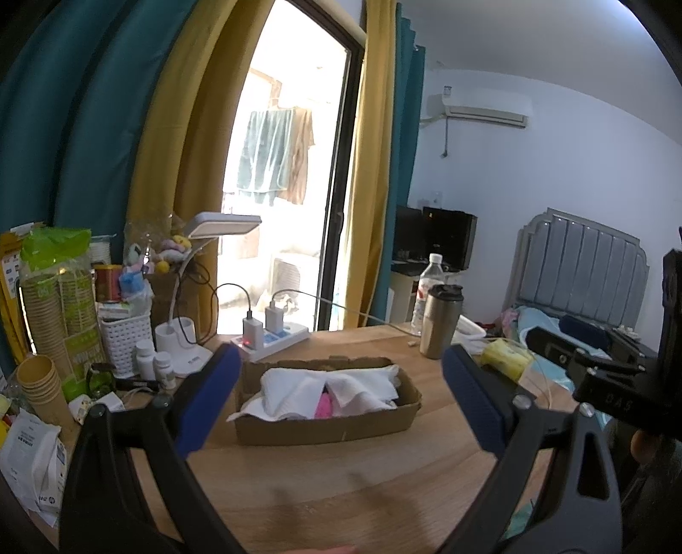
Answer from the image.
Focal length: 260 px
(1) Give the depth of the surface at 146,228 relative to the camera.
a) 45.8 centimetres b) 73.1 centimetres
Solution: a
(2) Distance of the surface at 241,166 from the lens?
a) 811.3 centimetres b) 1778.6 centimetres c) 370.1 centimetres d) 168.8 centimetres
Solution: d
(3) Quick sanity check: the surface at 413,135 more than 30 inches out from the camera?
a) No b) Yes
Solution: b
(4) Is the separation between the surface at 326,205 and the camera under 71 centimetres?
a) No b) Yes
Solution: a
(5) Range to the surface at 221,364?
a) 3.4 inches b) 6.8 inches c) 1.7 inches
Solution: a
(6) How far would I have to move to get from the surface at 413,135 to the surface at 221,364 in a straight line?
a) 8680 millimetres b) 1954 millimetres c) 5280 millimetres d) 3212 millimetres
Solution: b
